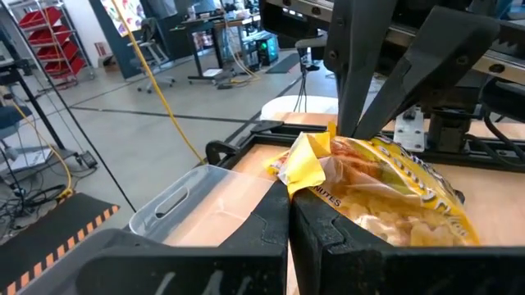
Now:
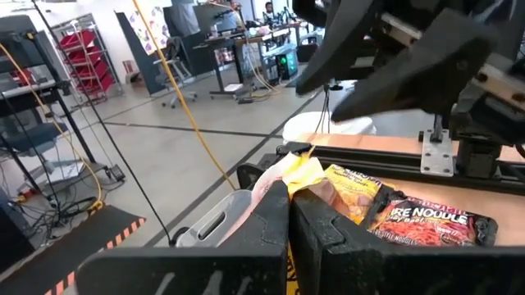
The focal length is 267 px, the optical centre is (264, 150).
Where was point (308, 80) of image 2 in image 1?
moved
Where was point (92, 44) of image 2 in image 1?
[59, 23]
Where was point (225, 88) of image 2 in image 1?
[204, 73]
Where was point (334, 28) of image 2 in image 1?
moved
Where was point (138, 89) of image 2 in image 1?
[111, 73]
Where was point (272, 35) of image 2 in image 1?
[252, 19]
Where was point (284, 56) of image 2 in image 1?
[264, 41]
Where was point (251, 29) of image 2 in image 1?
[230, 12]
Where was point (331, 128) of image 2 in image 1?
[308, 108]
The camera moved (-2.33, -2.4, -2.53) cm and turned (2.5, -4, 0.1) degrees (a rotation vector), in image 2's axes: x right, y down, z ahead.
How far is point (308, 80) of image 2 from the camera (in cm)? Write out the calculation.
In image 1: it moved, so can't triangulate
Depth by eye ≈ 13.5 cm
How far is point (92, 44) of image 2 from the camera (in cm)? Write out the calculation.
In image 1: (59, 23)
Lens distortion: small
Without the rotation = (59, 23) rotated by (-2.5, 4, -0.1) degrees = (90, 43)
Shift in x = 90 - 92 = -2 px, too small to triangulate
Depth by eye ≈ 517.3 cm
